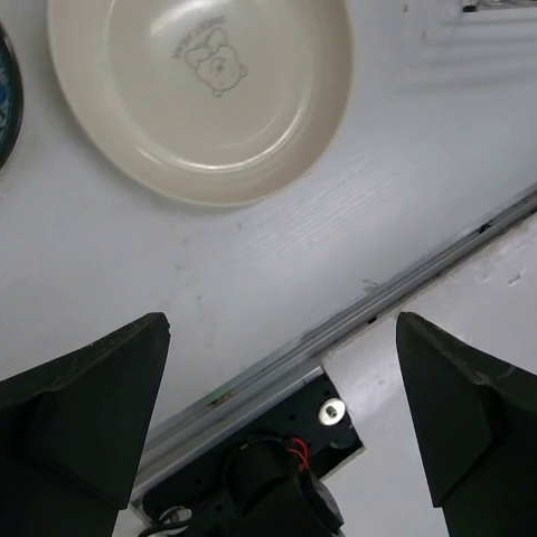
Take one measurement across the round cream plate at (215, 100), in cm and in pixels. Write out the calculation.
True span ≈ 18.6 cm
Edges: (69, 102), (346, 102)
Span in pixels = 346 - 69 = 277 px
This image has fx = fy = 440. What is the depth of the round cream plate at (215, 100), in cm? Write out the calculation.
Distance = focal length * true span / span in pixels = 440 * 18.6 / 277 = 29.5 cm
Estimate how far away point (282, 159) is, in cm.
32.9
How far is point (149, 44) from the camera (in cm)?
28.0
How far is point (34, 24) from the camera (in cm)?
25.8
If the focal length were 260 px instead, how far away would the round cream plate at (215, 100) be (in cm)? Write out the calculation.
Distance = focal length * true span / span in pixels = 260 * 18.6 / 277 = 17.5 cm
